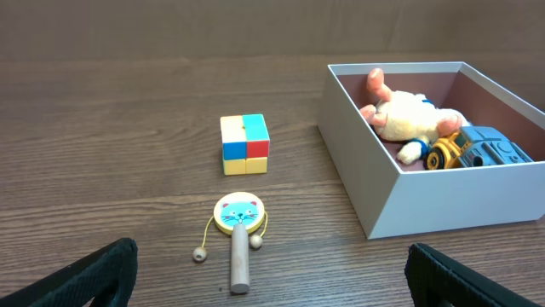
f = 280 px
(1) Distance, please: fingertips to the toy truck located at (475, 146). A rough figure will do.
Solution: That's about 27 centimetres.
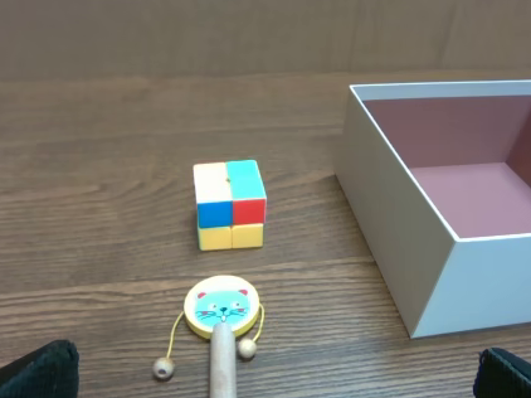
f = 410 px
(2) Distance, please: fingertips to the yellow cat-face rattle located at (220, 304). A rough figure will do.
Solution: That's about 18 centimetres.
